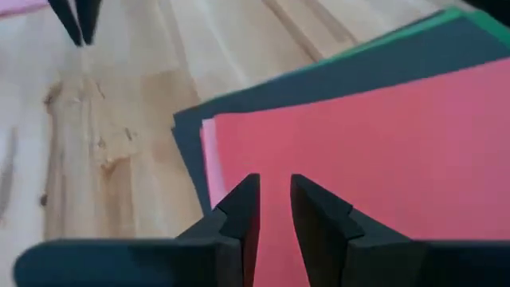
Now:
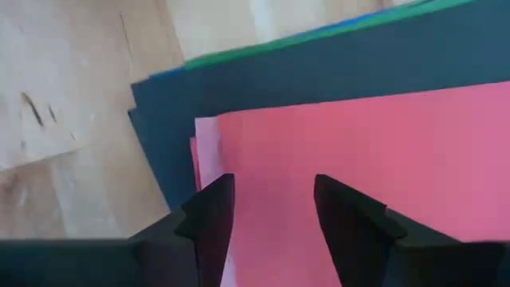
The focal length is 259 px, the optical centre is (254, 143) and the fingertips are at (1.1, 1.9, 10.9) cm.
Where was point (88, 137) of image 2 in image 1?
[150, 144]
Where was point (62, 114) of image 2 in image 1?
[140, 134]
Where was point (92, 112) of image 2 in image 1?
[153, 132]
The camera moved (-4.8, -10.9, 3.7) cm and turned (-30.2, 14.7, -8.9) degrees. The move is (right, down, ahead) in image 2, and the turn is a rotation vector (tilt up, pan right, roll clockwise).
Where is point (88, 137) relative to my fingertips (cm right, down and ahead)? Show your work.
Same point in image 1: (150, 144)
Lens distortion: small
Without the rotation = (150, 144) rotated by (30.2, -14.7, 8.9) degrees = (44, -52)
Parallax in y = -52 − 137 = -189 px
Pixels from centre = -52 − 143 = -195 px
Depth = (focal length × move down − pixels from centre × move ahead) / parallax = (259 × (-10.9) − (-195) × 3.7) / (-189) = (-2823.1 − (-721.5)) / (-189) = -2101.6 / (-189) = 11.1 cm
Right of the camera = (x − centre x) × depth / focal length = (88 − 254) × 11.1 / 259 = -7.1 cm
Down from the camera = (y − centre y) × depth / focal length = (137 − 143) × 11.1 / 259 = -0.3 cm
Offset = (right, down, depth) − fingertips = (-7.1, -0.3, 11.1) − (1.1, 1.9, 10.9) = (-8.2, -2.2, 0.2) cm
Between the fingers? no
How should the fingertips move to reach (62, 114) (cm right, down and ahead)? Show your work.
Same point in image 1: (140, 134)
Lens distortion: small
Without the rotation = (140, 134) rotated by (30.2, -14.7, 8.9) degrees = (24, -74)
Parallax in y = -74 − 114 = -188 px
Pixels from centre = -74 − 143 = -217 px
Depth = (focal length × move down − pixels from centre × move ahead) / parallax = (259 × (-10.9) − (-217) × 3.7) / (-188) = (-2823.1 − (-802.9)) / (-188) = -2020.2 / (-188) = 10.7 cm
Right of the camera = (x − centre x) × depth / focal length = (62 − 254) × 10.7 / 259 = -7.9 cm
Down from the camera = (y − centre y) × depth / focal length = (114 − 143) × 10.7 / 259 = -1.2 cm
Offset = (right, down, depth) − fingertips = (-7.9, -1.2, 10.7) − (1.1, 1.9, 10.9) = (-9.0, -3.1, -0.2) cm
Between the fingers? no
